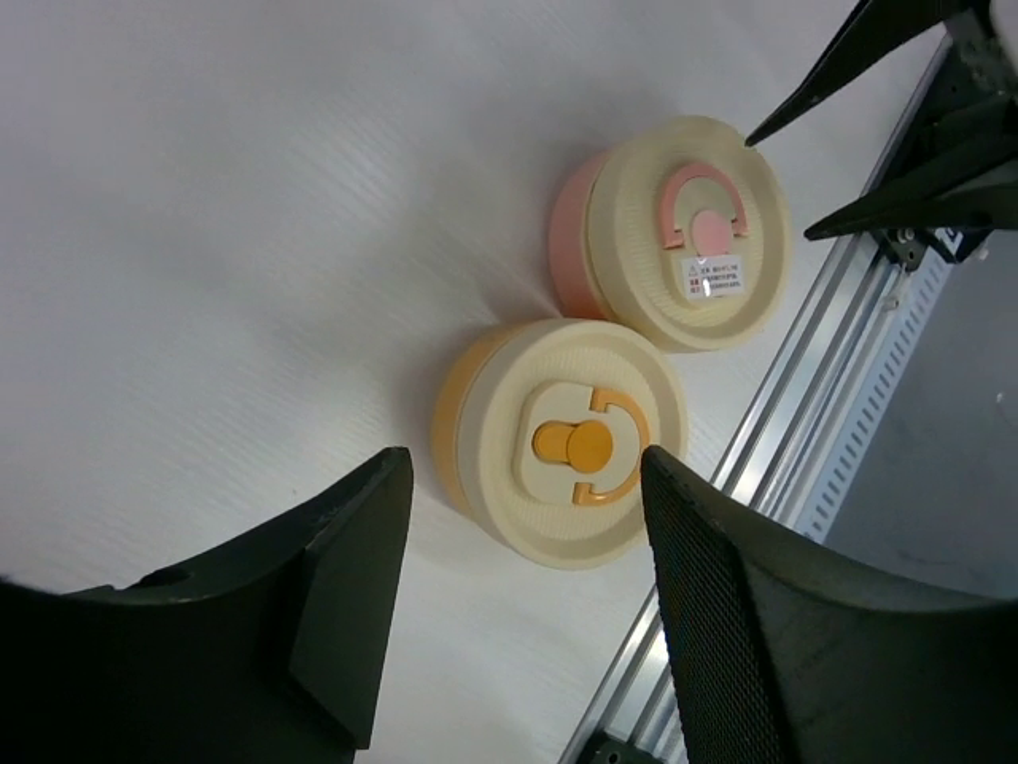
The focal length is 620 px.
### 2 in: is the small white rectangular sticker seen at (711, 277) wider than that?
no

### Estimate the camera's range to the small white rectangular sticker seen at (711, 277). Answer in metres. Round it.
0.30 m

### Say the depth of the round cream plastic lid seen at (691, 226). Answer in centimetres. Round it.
30 cm

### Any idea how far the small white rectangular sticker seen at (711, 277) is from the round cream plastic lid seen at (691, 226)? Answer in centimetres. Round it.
3 cm

